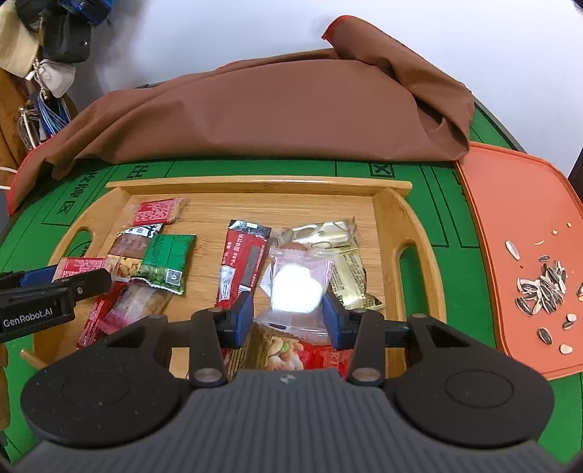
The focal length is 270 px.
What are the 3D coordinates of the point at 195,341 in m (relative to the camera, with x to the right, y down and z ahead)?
(-0.028, 0.032, 0.072)

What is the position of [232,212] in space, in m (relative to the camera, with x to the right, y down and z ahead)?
(-0.058, -0.021, 0.276)

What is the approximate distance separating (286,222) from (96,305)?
19.9 centimetres

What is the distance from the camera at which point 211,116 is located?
1.121 feet

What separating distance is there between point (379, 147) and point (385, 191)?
0.302ft

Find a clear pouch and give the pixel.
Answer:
(297, 287)

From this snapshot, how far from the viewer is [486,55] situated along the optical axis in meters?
0.54

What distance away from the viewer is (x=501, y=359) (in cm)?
5.0

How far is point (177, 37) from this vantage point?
663mm

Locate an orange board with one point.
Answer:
(525,218)

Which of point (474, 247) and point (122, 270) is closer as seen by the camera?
point (122, 270)

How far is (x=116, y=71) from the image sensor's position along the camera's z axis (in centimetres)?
75.0

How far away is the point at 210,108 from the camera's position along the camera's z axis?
0.34 m

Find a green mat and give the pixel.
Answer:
[254,169]

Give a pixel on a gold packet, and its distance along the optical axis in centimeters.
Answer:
[338,250], 21.9 centimeters

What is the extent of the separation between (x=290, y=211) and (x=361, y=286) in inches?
4.38

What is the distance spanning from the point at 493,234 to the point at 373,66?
0.35m

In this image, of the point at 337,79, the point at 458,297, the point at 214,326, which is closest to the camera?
the point at 214,326

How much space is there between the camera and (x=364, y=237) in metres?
0.25

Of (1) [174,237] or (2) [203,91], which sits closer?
(1) [174,237]

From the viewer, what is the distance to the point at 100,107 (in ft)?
1.28
